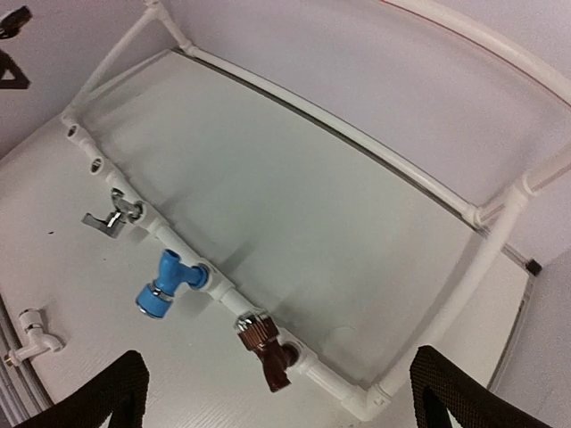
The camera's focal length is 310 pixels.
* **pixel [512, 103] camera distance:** 34.9 cm
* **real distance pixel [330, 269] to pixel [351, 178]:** 18.8 cm
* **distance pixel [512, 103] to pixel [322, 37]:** 35.8 cm
